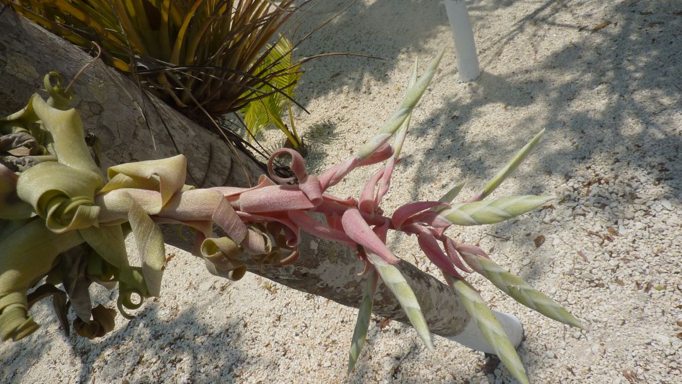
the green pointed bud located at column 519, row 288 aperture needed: 1.7 cm
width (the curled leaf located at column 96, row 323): 2.4 cm
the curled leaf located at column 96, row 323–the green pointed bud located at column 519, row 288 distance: 35.6 cm
